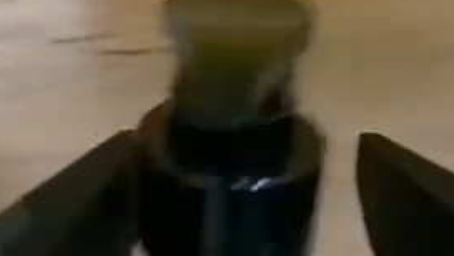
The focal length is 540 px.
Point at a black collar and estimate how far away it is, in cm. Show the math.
Location: (227, 172)
Edges: (139, 193), (314, 207)
Span in pixels = √((314 - 139)² + (207 - 193)²) = 176 px
Actual span ≈ 2.9 cm
Depth = focal length · actual span / span in pixels = 540 · 2.9 / 176 = 8.9 cm
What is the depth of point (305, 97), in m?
0.119
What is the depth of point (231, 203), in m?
0.080
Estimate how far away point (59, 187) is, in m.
0.078
